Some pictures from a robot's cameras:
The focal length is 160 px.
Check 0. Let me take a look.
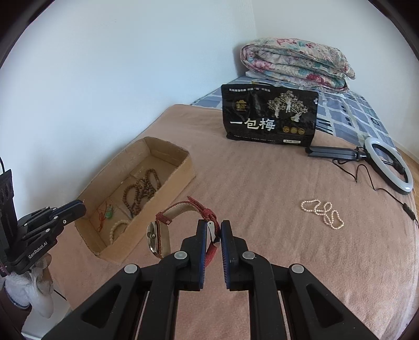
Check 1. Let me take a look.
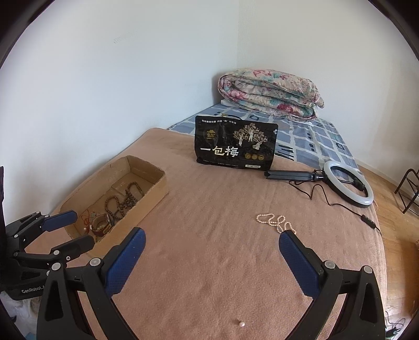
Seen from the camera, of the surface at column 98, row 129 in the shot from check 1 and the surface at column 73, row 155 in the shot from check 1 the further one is the surface at column 98, row 129 in the shot from check 1.
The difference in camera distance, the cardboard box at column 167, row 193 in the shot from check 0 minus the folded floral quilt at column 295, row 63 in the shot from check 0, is -15.4 inches.
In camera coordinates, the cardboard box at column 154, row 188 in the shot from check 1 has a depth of 13.2 inches.
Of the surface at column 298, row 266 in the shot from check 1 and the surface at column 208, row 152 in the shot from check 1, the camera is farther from the surface at column 208, row 152 in the shot from check 1.
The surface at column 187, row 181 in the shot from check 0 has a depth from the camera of 13.0 inches.
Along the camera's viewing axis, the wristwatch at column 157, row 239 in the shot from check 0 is 5.1 inches out.
